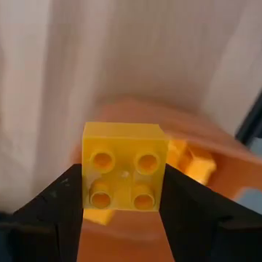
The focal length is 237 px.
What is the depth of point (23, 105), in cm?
22.3
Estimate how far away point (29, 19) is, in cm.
18.5
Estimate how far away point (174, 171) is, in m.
0.09
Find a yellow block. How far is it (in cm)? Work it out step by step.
Position in the image: (124, 166)
Edges: (123, 209), (127, 123)
Apparent size = sqrt((127 - 123)**2 + (209 - 123)**2) = 86 px
Real size ~ 3.5 cm
Depth = focal length * real size / apparent size = 237 * 3.5 / 86 = 9.6 cm
